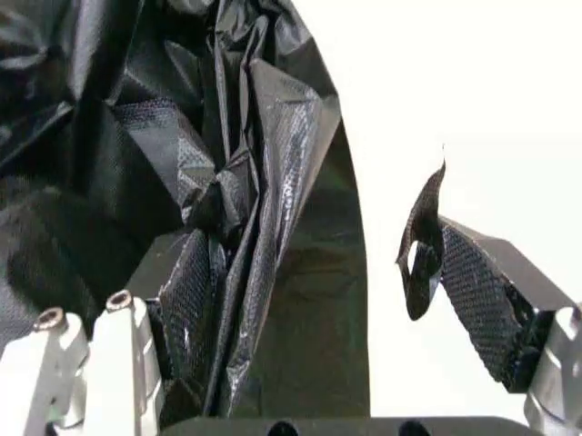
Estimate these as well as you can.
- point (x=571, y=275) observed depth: 31.1 cm
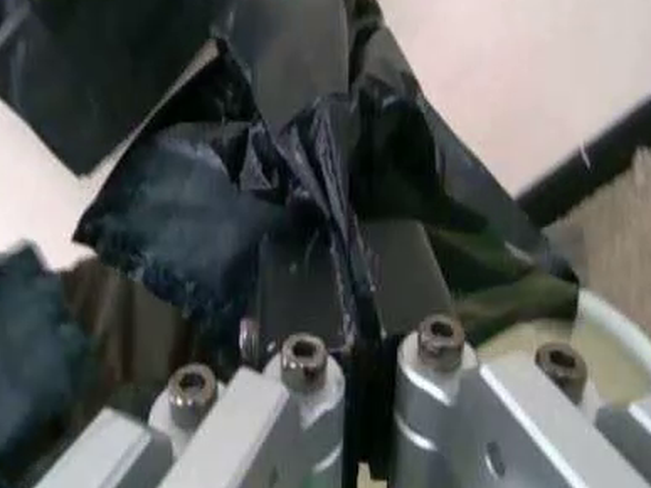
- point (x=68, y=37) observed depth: 43.6 cm
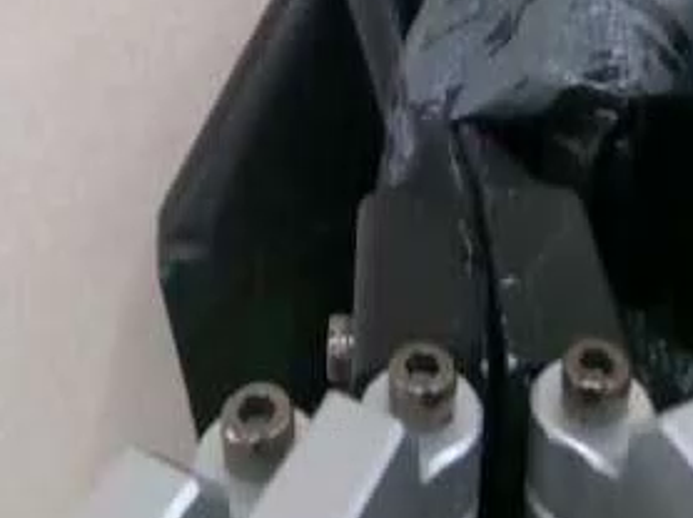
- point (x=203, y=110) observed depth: 25.6 cm
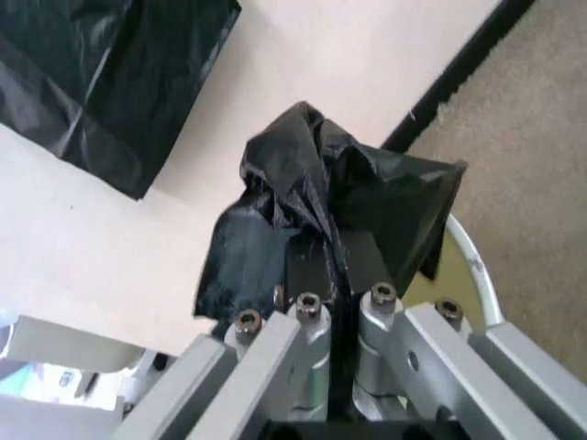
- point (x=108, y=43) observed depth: 38.1 cm
